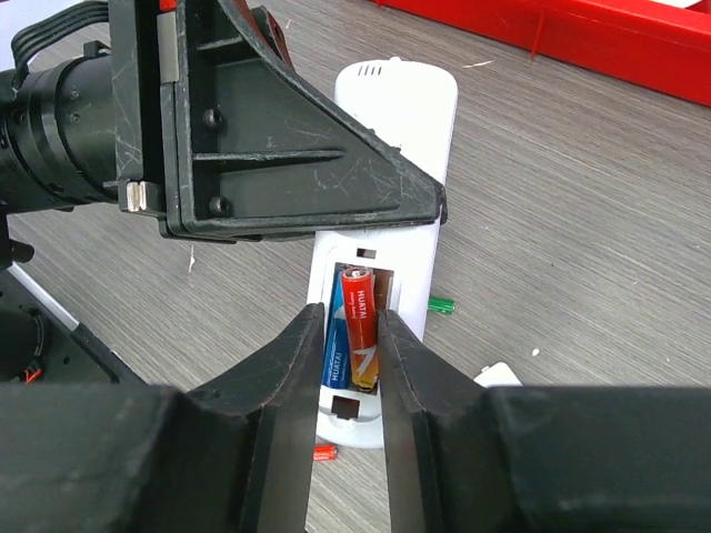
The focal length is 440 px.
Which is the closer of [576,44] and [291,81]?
[291,81]

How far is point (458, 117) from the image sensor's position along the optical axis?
35.3cm

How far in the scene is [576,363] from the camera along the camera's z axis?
0.950 feet

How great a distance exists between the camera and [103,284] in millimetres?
375

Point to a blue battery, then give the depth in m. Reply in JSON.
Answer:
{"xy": [334, 354], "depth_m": 0.152}

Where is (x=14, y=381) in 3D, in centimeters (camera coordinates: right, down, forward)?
(-27.1, 9.1, 34.1)

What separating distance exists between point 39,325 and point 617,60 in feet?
1.635

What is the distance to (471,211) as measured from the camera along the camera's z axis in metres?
0.330

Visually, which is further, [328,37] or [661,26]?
[328,37]

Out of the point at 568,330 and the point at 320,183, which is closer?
the point at 320,183

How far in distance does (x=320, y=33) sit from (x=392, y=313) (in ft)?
1.156

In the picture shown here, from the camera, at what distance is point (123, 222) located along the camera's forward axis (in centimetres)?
38.8

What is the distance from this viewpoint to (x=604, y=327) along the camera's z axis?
0.959 ft

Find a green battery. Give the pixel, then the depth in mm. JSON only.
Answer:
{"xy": [442, 304], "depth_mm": 308}

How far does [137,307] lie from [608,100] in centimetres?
41.3

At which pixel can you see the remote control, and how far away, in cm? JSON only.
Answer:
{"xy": [398, 122], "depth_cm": 14.8}

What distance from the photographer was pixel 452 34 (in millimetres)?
374

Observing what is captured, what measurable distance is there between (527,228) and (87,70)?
0.280 m

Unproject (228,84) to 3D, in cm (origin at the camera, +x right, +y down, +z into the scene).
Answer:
(-4.4, -6.2, 14.9)

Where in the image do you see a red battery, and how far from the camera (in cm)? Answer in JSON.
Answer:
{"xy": [361, 322], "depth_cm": 14.3}

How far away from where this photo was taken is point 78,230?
39.6cm
